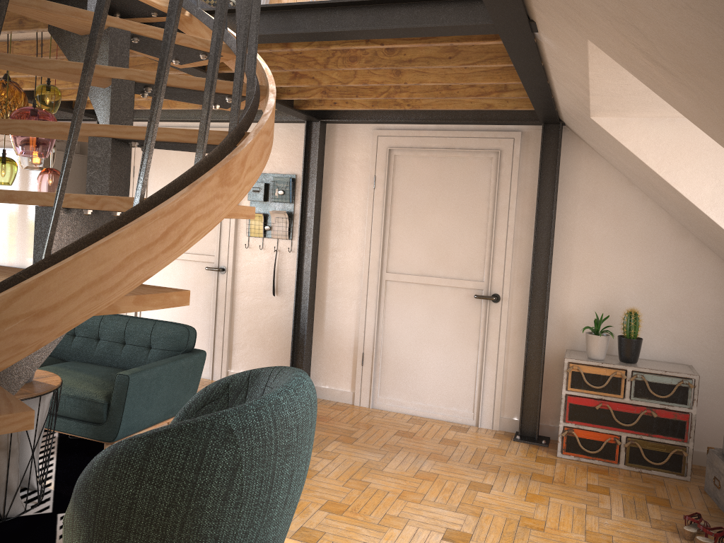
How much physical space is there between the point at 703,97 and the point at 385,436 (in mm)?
3456

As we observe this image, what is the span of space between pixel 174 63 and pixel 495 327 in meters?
3.11

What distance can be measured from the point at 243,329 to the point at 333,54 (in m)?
2.98

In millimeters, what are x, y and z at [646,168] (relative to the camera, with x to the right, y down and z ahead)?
(1564, -419, 3443)

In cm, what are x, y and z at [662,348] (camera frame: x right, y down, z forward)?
(214, 74, 445)

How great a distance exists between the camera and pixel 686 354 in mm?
4402

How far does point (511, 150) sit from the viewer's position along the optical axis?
4.77m

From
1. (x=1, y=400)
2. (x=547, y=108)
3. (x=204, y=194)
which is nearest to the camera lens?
(x=1, y=400)

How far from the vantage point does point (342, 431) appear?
4.58m

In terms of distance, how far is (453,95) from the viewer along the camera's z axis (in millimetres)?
4037

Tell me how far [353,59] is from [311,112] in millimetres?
1775

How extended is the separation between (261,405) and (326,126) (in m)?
3.63

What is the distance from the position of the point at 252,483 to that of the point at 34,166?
7.64ft

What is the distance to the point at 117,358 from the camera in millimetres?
4281

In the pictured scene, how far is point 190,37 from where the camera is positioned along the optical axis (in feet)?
8.34

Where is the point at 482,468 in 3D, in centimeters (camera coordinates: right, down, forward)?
(78, 145, 405)

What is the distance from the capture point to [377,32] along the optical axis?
2713 millimetres

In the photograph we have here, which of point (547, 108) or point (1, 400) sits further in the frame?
point (547, 108)

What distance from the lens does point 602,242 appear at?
4.58 meters

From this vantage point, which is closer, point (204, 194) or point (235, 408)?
point (204, 194)

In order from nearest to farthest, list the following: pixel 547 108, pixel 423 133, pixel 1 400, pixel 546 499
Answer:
1. pixel 1 400
2. pixel 546 499
3. pixel 547 108
4. pixel 423 133

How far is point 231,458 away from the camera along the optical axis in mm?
1932

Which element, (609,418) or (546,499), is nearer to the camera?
(546,499)
